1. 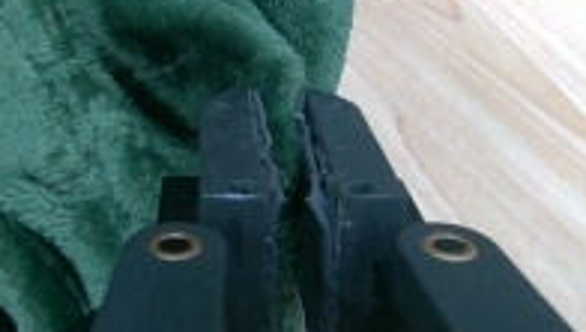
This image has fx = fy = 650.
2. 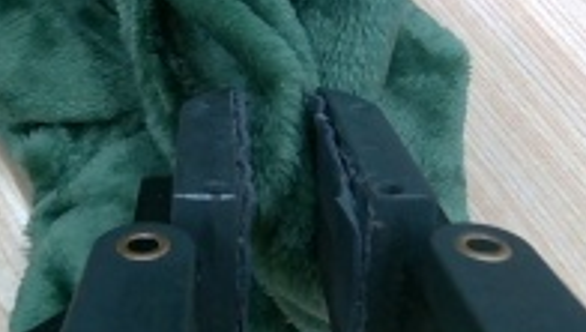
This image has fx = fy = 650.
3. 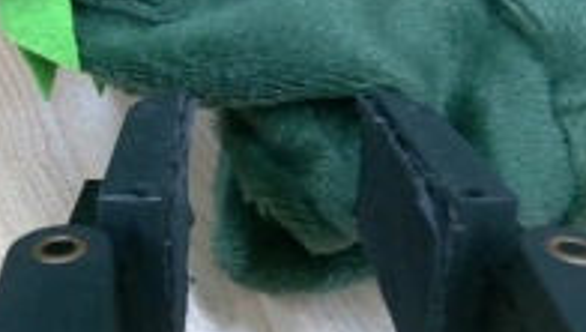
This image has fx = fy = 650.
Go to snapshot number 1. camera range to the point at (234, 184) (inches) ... 3.1
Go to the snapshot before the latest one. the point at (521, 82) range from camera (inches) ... 8.9
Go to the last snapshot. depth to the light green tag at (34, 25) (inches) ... 4.6
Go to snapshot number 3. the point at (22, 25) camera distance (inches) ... 4.6
